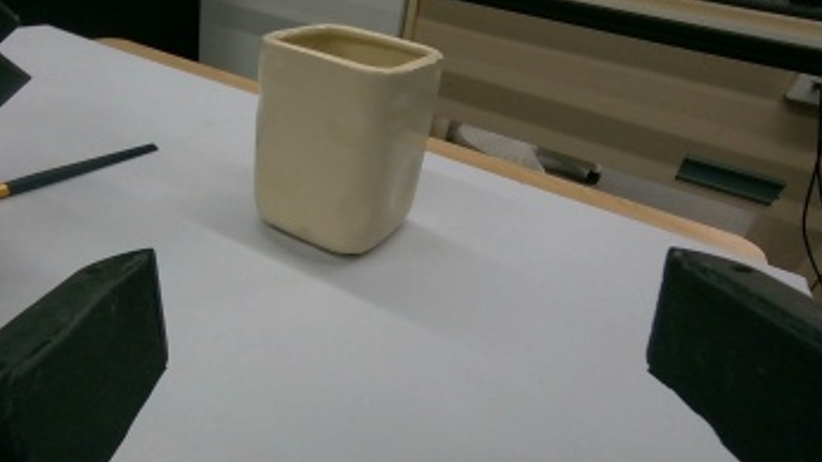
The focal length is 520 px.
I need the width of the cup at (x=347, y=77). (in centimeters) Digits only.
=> 9.4
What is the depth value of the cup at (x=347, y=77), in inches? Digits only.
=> 9.3
